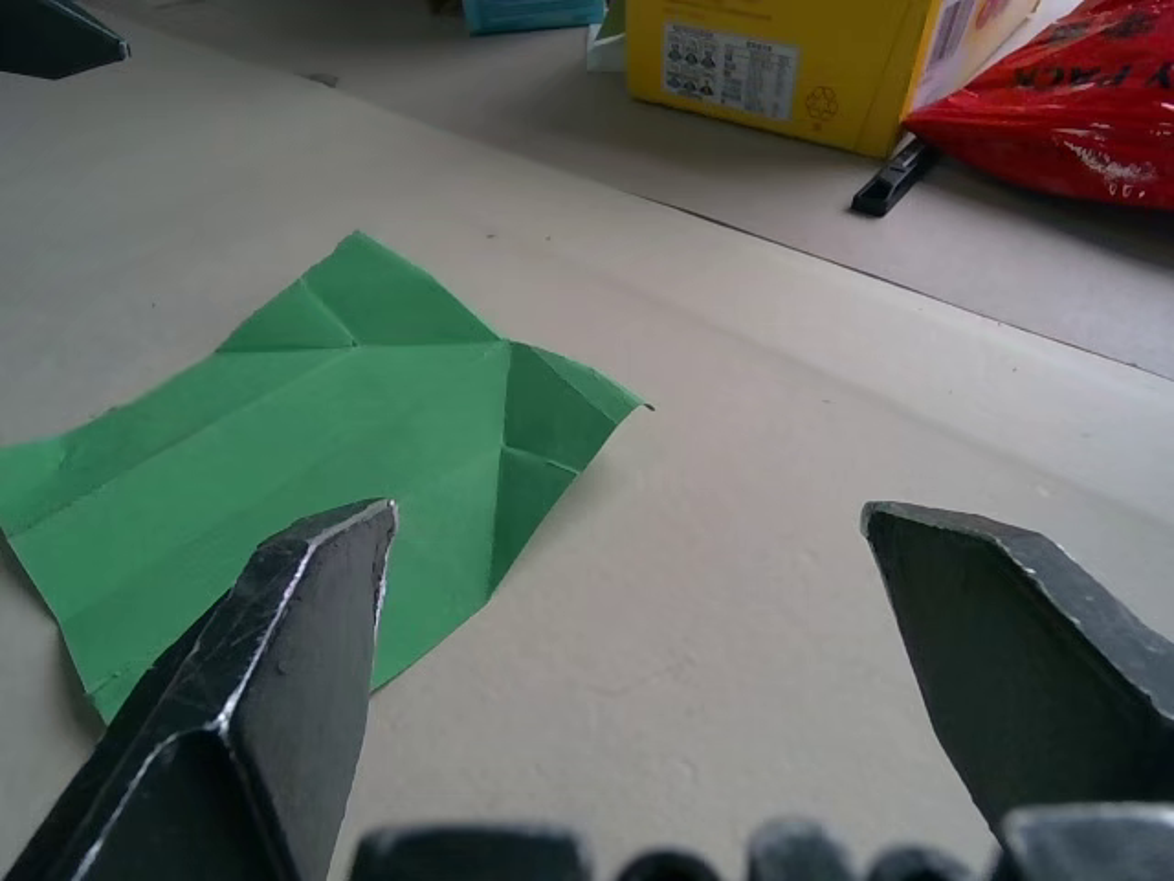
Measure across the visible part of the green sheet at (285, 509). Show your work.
Actual size ≈ 14.4 cm
Opposite edges: (67, 643), (544, 351)
Size in the image = √((544 − 67)² + (643 − 351)²) = 559 px
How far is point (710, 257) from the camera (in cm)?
25.8
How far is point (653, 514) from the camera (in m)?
0.180
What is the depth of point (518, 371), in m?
0.220
